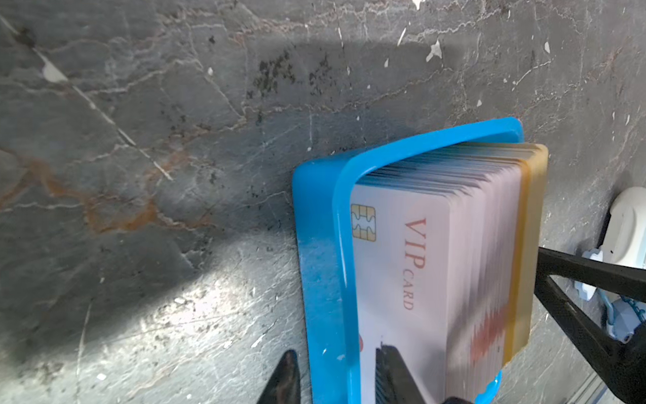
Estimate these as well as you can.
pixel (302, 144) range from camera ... 12.2cm
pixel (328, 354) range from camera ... 12.3cm
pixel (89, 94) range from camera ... 8.5cm
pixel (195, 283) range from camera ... 11.3cm
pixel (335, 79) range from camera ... 12.3cm
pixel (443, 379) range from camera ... 10.9cm
